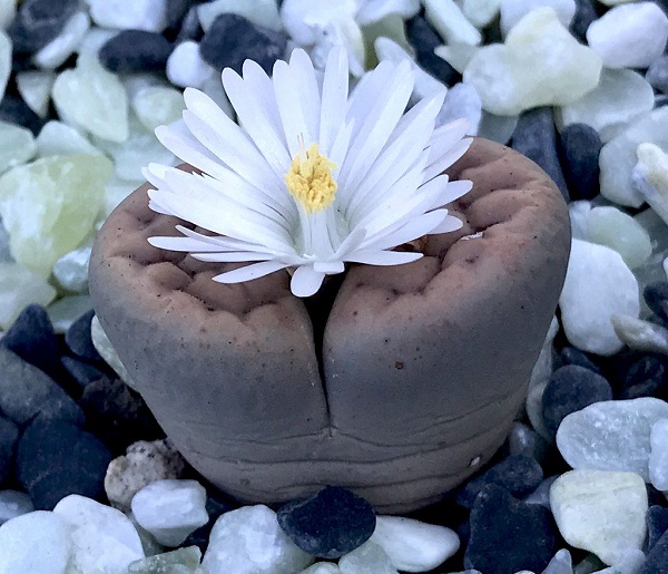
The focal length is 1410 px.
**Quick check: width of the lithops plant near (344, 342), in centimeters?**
3.0 cm

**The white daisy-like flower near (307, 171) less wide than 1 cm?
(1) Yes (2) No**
(2)

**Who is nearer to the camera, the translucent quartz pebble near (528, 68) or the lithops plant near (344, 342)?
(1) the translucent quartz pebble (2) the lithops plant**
(2)

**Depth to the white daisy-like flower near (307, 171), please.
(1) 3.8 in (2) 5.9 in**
(1)

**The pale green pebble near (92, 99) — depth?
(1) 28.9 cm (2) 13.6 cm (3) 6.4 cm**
(2)

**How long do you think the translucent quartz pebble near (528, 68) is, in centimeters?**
1.2 cm

